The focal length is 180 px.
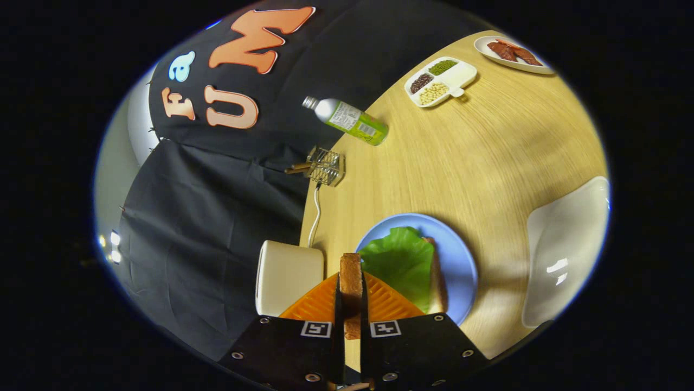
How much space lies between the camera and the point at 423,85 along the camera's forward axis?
0.869 ft

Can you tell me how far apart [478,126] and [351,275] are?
250mm

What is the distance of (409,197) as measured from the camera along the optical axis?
260 millimetres

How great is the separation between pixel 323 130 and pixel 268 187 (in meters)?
0.531

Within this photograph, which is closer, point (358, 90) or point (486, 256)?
point (486, 256)

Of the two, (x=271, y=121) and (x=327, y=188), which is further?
(x=271, y=121)

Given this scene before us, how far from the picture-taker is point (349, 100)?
549 mm

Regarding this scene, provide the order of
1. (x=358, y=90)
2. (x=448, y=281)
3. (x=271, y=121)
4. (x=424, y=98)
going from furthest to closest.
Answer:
1. (x=271, y=121)
2. (x=358, y=90)
3. (x=424, y=98)
4. (x=448, y=281)

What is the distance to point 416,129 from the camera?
0.286 meters

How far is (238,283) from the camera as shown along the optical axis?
0.735 meters

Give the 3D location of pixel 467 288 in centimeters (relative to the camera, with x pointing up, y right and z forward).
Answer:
(-9.5, 11.2, 12.6)

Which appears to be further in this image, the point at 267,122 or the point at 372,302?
the point at 267,122

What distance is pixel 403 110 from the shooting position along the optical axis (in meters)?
0.338

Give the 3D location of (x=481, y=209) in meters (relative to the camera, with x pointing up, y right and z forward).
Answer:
(-0.008, 0.139, 0.154)

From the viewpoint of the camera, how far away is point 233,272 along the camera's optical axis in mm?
748

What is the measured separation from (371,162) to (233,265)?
933mm

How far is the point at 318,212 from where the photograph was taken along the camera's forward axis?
0.555 metres

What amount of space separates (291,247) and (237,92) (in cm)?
71.4

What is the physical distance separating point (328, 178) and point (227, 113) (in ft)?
2.190

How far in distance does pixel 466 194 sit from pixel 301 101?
672 mm

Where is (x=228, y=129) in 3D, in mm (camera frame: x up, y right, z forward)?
(446, -654, 703)

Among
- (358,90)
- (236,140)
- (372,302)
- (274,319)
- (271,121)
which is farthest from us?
(236,140)

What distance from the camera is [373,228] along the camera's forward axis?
25.6cm
